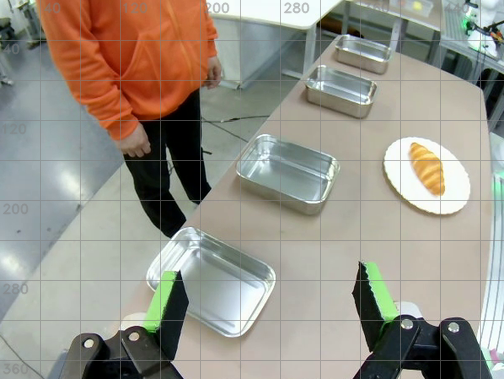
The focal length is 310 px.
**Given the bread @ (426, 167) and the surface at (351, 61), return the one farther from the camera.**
The surface at (351, 61)

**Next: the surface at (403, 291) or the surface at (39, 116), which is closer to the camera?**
The surface at (403, 291)

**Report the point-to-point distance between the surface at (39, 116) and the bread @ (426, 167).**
299.4 centimeters

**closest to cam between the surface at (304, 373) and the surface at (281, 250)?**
The surface at (304, 373)

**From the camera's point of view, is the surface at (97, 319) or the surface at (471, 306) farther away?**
The surface at (97, 319)

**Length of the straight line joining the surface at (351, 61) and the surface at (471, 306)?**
77.7 centimeters

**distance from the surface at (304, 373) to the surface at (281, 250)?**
21.7 centimeters

